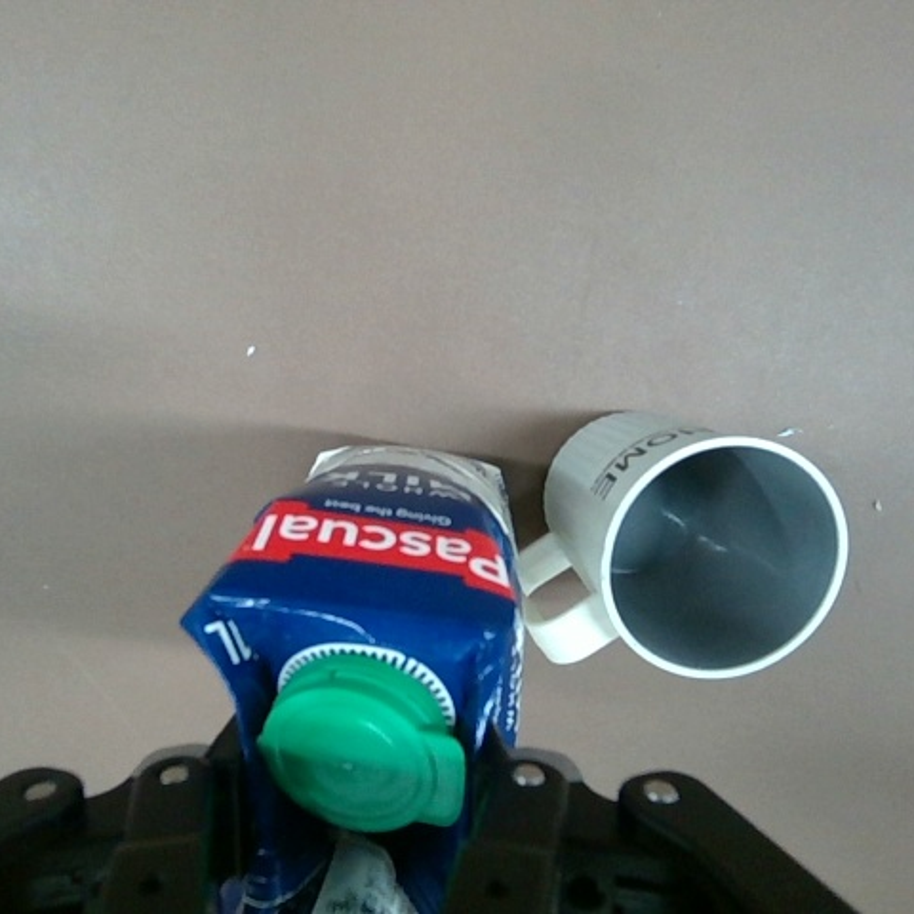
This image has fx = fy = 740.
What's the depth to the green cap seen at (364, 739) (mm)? 118 millimetres
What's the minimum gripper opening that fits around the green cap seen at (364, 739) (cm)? 3.4 centimetres
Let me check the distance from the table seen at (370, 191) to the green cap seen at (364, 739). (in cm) 23.8 centimetres
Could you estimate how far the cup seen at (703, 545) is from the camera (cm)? 31.1 centimetres
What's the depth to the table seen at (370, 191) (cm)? 29.9 centimetres
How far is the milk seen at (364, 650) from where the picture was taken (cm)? 12.3 centimetres
